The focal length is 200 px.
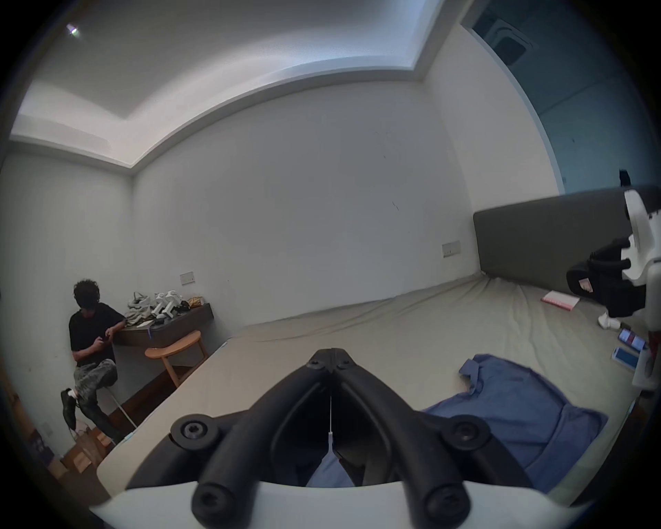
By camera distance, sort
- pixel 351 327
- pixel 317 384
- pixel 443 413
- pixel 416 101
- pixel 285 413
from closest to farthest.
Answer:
pixel 285 413, pixel 317 384, pixel 443 413, pixel 351 327, pixel 416 101

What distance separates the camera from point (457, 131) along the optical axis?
1.123 metres

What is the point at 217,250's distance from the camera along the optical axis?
55.13 inches

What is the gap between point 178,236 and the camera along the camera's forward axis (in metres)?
1.400

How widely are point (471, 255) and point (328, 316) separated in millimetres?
1243

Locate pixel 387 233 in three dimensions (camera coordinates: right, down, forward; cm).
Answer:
(40.4, -22.9, 135.0)

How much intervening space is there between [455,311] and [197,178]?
2.131 metres

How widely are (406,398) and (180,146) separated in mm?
2467

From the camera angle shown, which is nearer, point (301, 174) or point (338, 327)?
point (338, 327)

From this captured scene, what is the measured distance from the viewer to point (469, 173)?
3.903 feet

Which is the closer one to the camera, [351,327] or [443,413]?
[443,413]

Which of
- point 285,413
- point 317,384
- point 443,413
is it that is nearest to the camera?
point 285,413

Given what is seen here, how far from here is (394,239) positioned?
4.439ft

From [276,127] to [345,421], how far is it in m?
1.758

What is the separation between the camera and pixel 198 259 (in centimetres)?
141.4

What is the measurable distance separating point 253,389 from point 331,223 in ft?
3.637

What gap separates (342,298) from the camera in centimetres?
140.7

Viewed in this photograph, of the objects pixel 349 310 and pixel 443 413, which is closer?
pixel 443 413

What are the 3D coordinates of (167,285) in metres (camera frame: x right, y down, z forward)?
(-1.581, 0.193, 1.459)

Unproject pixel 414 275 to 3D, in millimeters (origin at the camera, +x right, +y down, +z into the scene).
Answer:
(620, 71, 1373)

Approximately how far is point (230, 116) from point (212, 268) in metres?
1.391

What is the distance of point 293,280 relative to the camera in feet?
4.609

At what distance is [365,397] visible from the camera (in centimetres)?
6.5
